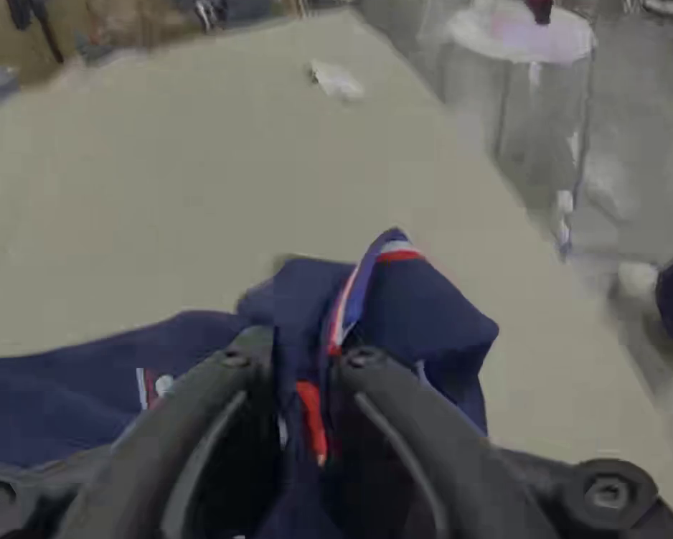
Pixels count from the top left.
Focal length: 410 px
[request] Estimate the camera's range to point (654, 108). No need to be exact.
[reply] 1.23 m
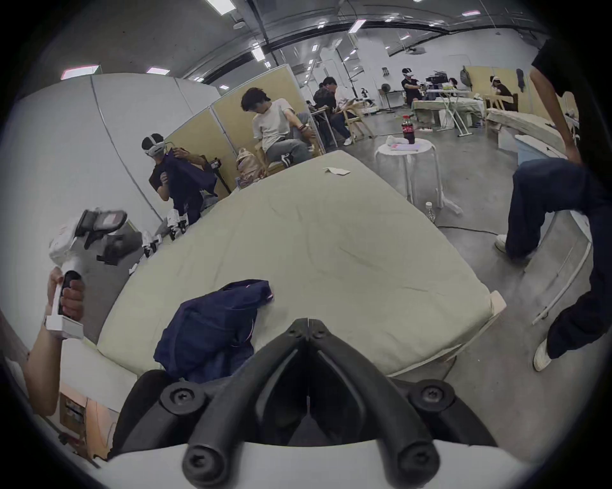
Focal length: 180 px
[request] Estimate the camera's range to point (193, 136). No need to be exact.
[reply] 1.68 m
